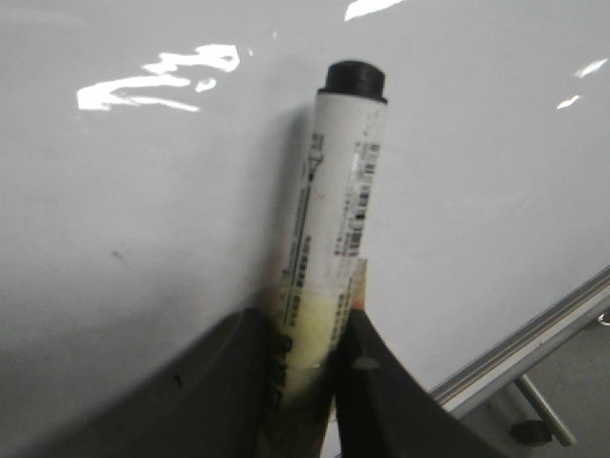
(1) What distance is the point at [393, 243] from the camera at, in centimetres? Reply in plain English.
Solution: The point at [393, 243] has a depth from the camera of 15.2 centimetres.
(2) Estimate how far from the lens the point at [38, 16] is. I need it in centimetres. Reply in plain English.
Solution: The distance between the lens and the point at [38, 16] is 8.7 centimetres.
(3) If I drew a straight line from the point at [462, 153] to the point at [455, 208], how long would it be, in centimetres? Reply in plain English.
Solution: Taking depth into account, the point at [462, 153] and the point at [455, 208] are 1.9 centimetres apart.
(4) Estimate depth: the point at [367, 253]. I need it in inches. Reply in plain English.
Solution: The distance between the lens and the point at [367, 253] is 5.8 inches.
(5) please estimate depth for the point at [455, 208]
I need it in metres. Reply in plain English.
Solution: From the viewpoint of this photo, the point at [455, 208] is 0.160 metres away.
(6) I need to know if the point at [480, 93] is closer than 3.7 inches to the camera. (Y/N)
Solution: N.
